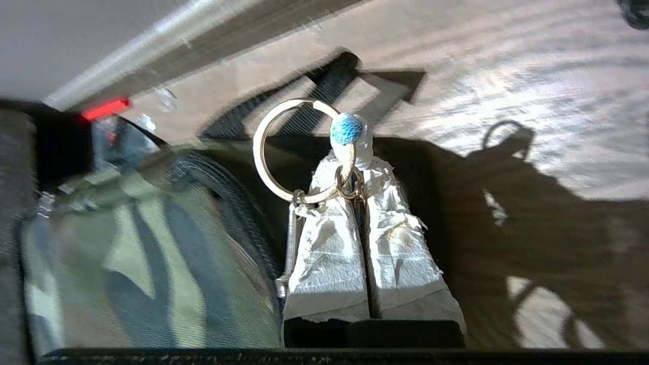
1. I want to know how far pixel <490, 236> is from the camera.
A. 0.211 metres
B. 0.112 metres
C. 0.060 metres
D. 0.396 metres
A
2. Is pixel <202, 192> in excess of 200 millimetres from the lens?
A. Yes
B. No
B
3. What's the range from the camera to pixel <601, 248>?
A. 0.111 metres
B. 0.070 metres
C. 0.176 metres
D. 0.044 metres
C
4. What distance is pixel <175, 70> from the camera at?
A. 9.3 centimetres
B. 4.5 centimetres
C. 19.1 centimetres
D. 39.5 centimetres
D
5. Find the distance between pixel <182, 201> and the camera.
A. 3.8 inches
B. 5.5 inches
B
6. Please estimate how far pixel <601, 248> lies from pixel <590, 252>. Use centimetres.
0.6 centimetres
